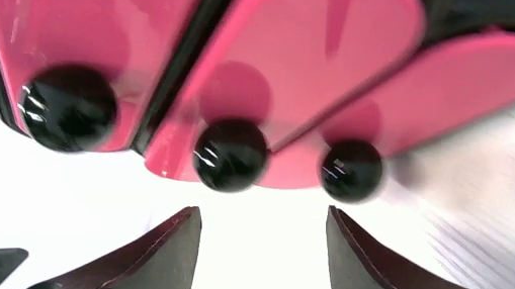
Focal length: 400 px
### Jaw opening for the black knob at x=69, y=105? In cm, please.
approximately 2.8 cm

### What is the distance between the camera and the black knob at x=69, y=105? In cm, please.
approximately 12.2 cm

